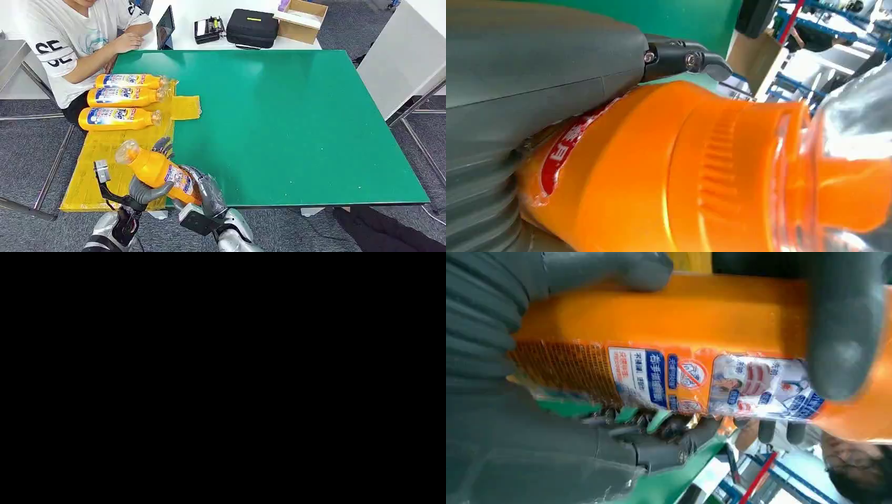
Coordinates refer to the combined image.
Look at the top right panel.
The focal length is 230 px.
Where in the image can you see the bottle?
(655, 173)

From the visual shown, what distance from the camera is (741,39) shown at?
37.59 inches
